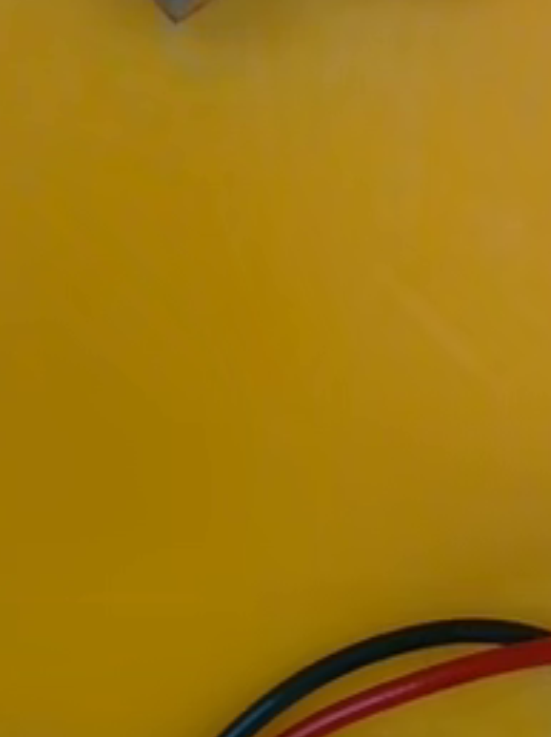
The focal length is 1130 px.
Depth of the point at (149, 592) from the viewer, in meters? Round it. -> Somewhere near 0.08 m.
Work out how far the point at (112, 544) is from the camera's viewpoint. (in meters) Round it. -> It's roughly 0.08 m from the lens.
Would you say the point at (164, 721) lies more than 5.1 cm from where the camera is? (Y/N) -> Y
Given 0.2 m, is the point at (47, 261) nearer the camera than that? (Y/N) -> Y
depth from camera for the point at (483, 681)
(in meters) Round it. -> Approximately 0.09 m.
